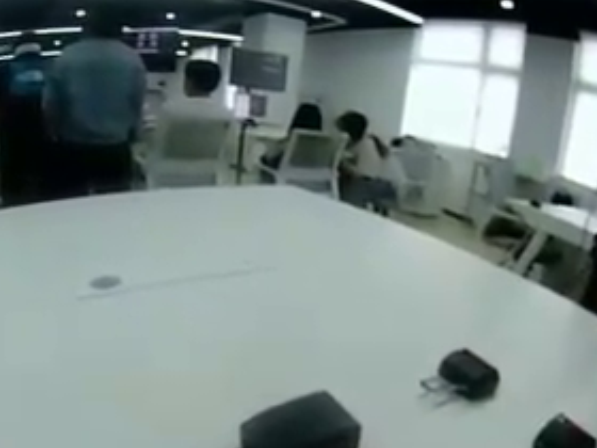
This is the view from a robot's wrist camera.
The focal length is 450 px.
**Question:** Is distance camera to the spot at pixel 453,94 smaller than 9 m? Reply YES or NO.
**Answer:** YES

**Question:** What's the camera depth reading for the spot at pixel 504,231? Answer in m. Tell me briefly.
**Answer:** Approximately 2.614 m.

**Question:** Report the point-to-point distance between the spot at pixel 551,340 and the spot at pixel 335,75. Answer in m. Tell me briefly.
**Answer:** About 5.985 m.

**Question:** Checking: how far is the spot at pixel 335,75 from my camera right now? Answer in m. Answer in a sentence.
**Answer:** The camera is 6.087 m from the spot at pixel 335,75.

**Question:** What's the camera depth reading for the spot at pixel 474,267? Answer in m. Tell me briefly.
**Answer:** 0.818 m or so.

